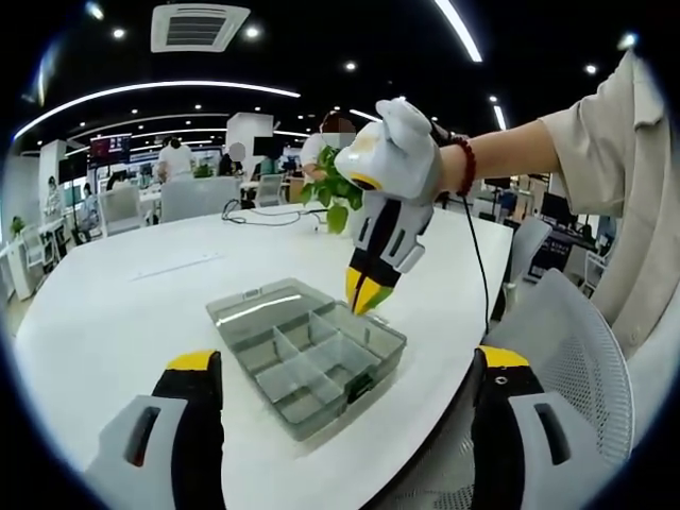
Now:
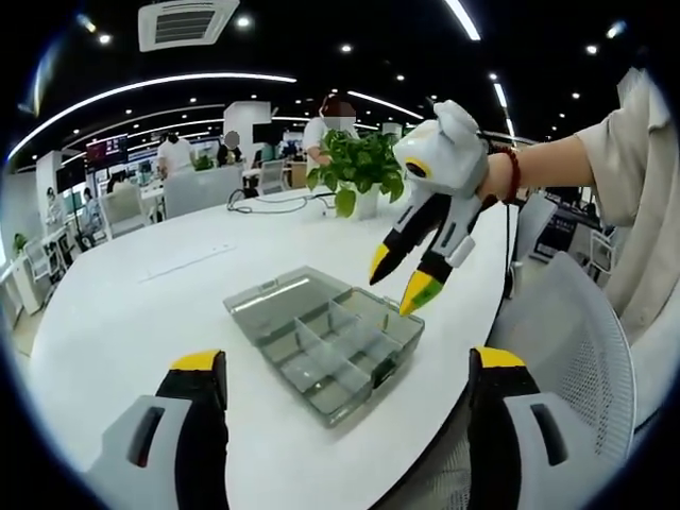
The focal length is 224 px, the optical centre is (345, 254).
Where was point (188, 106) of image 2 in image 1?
[193, 113]
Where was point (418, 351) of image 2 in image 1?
[399, 367]
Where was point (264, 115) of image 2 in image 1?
[266, 128]
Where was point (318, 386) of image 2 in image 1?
[291, 396]
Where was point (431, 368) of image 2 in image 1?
[412, 385]
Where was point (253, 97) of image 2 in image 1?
[257, 109]
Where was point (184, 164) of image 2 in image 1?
[183, 170]
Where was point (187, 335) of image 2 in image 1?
[169, 335]
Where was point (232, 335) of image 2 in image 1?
[213, 339]
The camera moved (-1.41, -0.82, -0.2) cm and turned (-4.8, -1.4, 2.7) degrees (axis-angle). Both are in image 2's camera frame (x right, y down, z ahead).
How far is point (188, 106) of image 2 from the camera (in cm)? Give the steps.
Same point in image 1: (193, 113)
Lens distortion: too large to triangulate
Depth ~ 354.8 cm
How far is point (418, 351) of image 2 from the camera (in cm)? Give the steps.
Same point in image 1: (399, 367)
Lens distortion: too large to triangulate
Depth ~ 25.8 cm
